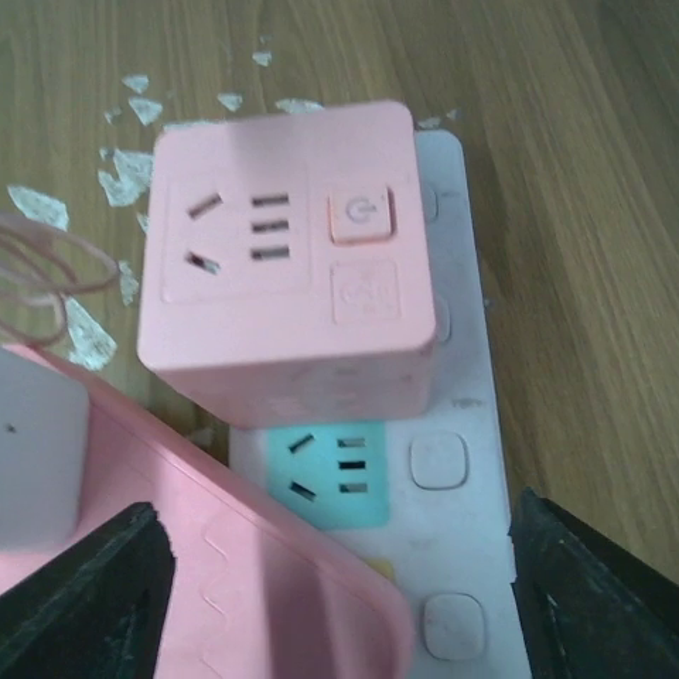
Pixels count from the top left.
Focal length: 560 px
Q1. Which edge should a side-to-side scan start from, left or right, if the plug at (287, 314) is meant to come ahead of the long white rectangular power strip?
A1. left

Q2. If the aim is to nudge the long white rectangular power strip so it ends up nearer the plug, should the gripper contact the long white rectangular power strip on its right or left side from the camera's perspective?
A2. right

